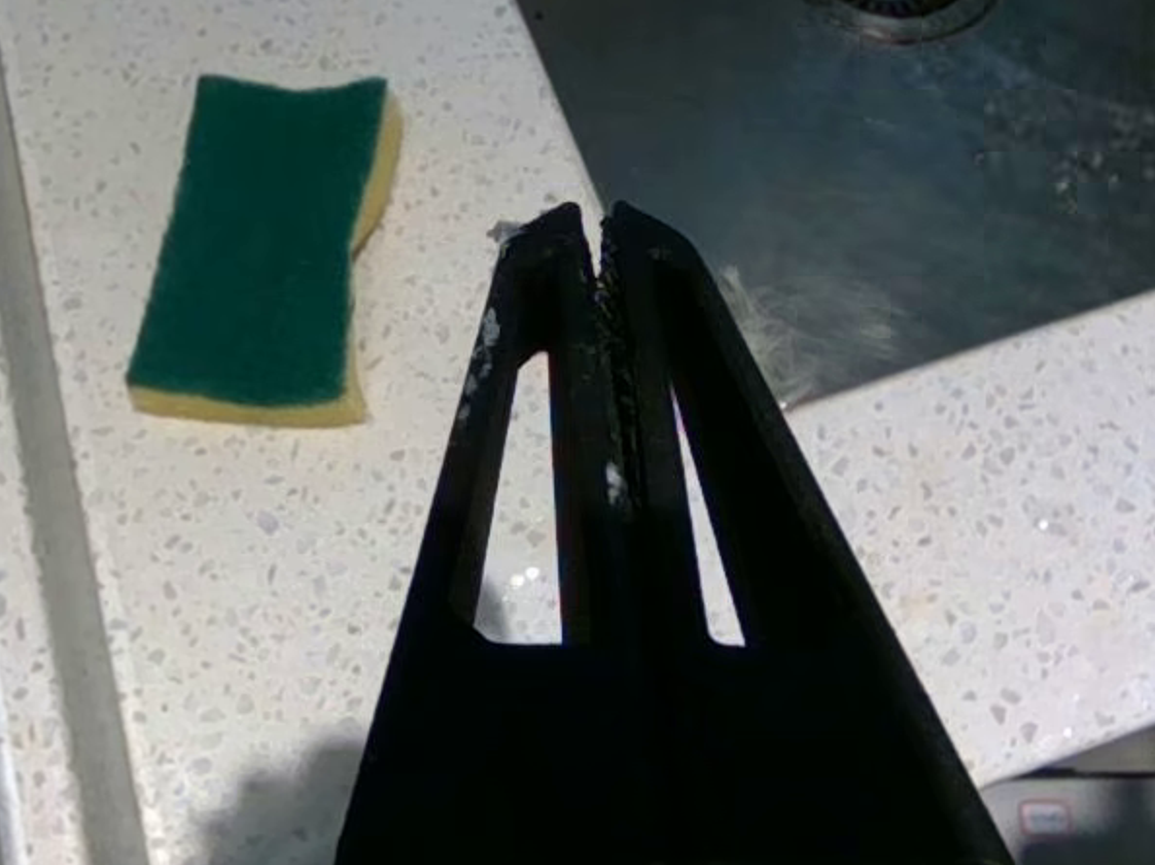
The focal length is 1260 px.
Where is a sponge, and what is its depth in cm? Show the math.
Position in the image: (263, 243)
Opposite edges: (166, 232), (357, 258)
Span in pixels = √((357 − 166)² + (258 − 232)²) = 193 px
Actual span ≈ 5.9 cm
Distance from the camera = focal length × actual span / span in pixels = 1260 × 5.9 / 193 = 38.5 cm
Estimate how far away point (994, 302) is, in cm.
57.7
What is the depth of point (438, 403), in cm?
34.0
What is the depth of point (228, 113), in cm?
39.7
